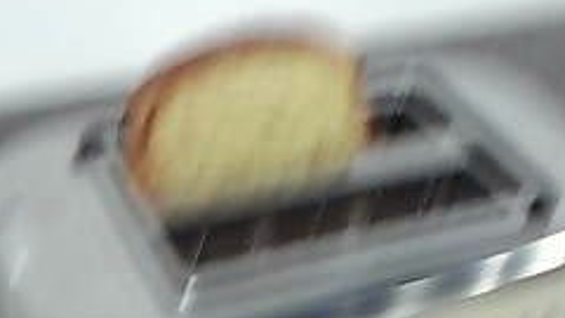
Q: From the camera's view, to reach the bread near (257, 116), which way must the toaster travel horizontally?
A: left
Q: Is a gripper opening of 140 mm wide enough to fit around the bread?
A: yep
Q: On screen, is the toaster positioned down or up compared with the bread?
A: down
